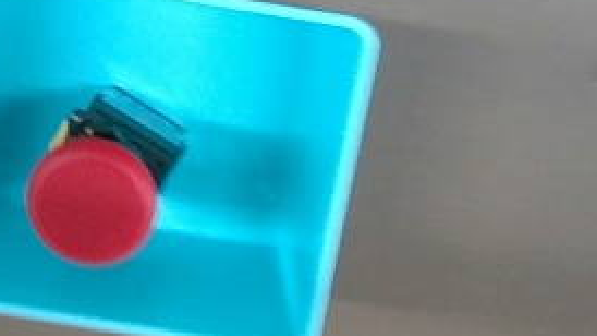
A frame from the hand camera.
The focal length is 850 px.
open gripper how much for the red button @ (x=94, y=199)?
3.7 centimetres.
